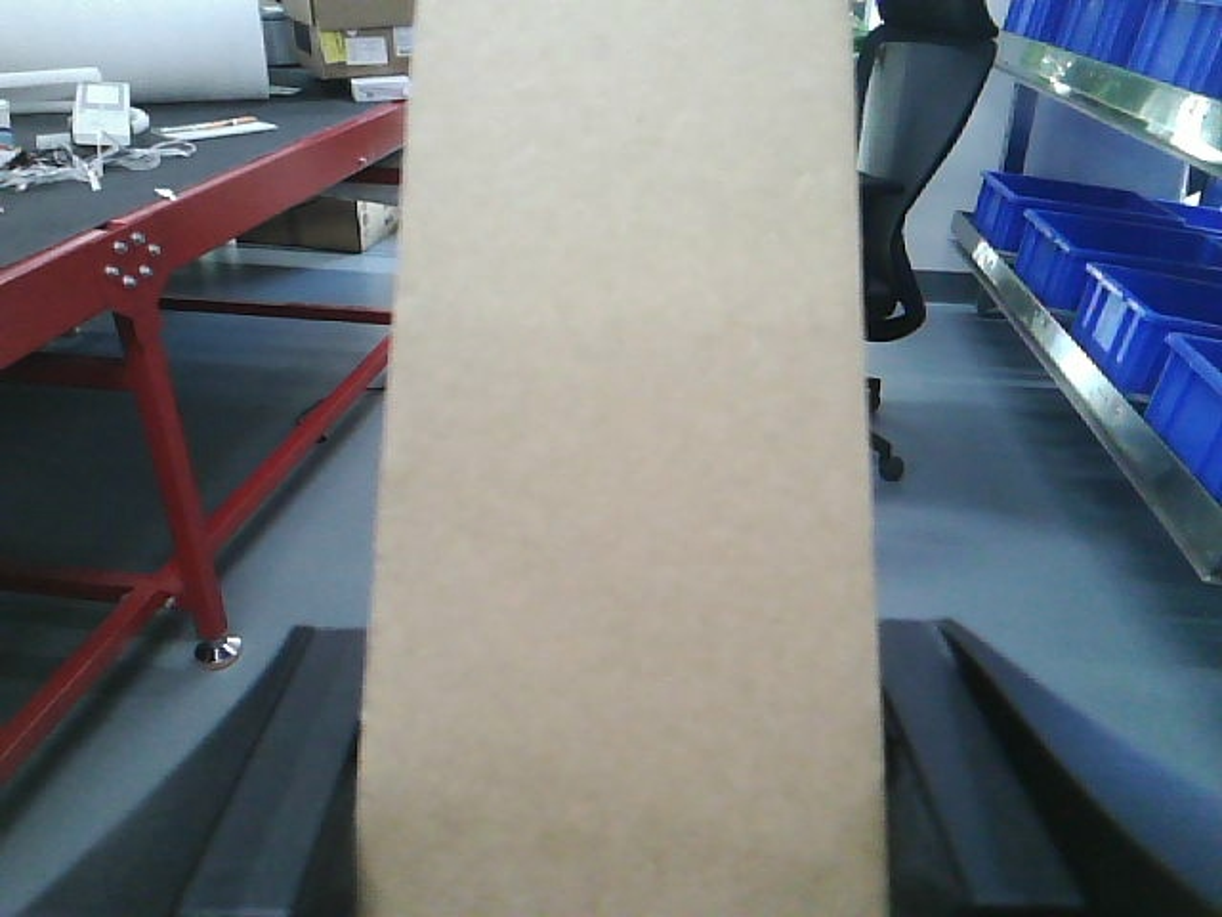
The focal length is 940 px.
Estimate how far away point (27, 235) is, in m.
1.11
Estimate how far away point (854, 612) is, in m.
0.08
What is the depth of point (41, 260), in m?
1.04
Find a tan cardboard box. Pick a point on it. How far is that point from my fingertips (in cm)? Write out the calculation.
Where the fingertips would meet: at (613, 663), depth ≈ 12.0 cm
Tan cardboard box: at (621, 459), depth ≈ 8.3 cm
Ahead = object depth - fingertip depth = 8.3 - 12.0 = -3.7 cm
Right of the fingertips ≈ 0.1 cm
Down from the fingertips ≈ -2.7 cm
Straight-line distance = √(ahead² + right² + down²) = √((-3.7)² + 0.1² + (-2.7)²) = 4.6 cm
